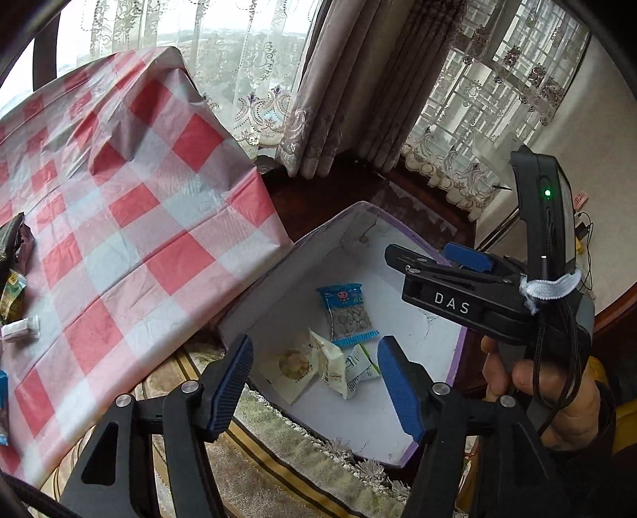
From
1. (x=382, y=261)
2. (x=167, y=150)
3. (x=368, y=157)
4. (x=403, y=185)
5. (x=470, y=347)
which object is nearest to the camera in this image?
(x=167, y=150)

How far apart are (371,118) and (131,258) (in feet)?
5.13

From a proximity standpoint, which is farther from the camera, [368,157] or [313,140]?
[368,157]

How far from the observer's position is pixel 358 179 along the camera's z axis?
1.60 m

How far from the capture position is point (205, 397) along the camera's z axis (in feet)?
0.23

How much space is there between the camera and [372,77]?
993mm

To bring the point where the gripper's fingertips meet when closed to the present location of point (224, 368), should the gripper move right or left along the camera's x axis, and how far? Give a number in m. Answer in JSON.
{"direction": "left", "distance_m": 0.034}

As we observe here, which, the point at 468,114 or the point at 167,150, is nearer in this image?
the point at 167,150

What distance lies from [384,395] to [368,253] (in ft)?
0.82

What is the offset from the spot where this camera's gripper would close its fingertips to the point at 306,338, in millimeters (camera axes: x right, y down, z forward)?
(-10, 55, 212)

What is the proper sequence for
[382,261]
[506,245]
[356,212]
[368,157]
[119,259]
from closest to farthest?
[119,259] → [356,212] → [382,261] → [506,245] → [368,157]

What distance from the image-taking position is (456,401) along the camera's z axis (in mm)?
62

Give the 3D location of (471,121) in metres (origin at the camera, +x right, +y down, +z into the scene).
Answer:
(1.023, -1.000, 1.124)

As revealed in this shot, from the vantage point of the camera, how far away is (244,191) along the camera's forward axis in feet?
0.84

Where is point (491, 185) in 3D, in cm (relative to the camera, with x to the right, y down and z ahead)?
(117.3, -59.4, 123.6)

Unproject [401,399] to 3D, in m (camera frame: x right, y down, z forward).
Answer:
(0.031, 0.044, 0.076)

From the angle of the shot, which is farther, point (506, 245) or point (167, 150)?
point (506, 245)

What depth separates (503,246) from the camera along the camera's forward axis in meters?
1.20

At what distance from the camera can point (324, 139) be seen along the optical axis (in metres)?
1.01

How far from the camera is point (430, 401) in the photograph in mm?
67

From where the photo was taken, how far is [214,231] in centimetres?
23.5

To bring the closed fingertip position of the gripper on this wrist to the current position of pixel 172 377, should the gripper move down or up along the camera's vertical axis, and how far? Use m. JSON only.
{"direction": "down", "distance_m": 0.039}

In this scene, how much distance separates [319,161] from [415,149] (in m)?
0.78

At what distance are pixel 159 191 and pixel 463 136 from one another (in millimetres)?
1708

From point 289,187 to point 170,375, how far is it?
1312mm

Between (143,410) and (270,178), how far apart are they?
1261 millimetres

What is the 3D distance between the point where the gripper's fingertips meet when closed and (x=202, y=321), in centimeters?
11.0
